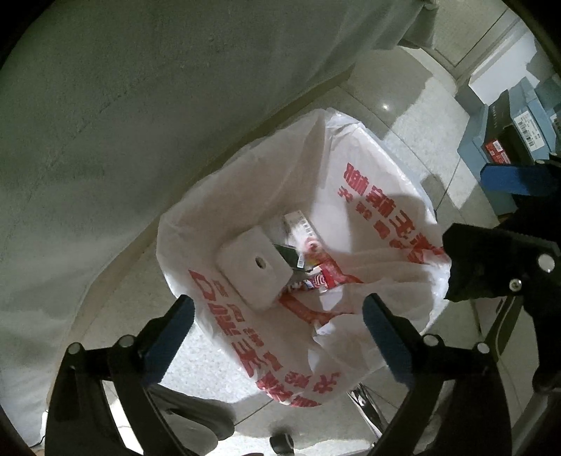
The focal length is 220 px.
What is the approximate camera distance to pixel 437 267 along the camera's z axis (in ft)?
0.560

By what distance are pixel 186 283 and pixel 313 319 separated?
21.0 cm

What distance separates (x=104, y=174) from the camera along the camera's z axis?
94 millimetres

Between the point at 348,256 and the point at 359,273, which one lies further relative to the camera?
the point at 348,256

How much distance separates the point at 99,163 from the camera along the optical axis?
8.4 cm

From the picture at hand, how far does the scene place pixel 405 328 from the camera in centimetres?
7.3

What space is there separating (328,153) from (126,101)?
0.675 feet

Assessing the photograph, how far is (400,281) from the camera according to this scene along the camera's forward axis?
0.670ft

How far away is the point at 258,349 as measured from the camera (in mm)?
187

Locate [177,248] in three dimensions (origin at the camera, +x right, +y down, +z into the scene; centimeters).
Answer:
(-8.8, 1.1, 17.3)

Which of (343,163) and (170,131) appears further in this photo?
(343,163)

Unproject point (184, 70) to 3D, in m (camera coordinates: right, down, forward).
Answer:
(-0.052, -0.091, 0.085)

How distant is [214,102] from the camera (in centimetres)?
13.1

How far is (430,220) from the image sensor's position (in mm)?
174

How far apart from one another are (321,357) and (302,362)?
0.024 meters

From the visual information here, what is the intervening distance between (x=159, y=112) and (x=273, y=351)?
0.761ft

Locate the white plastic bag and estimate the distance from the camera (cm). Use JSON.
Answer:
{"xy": [368, 196], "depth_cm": 23.2}

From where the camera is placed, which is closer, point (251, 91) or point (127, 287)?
point (251, 91)
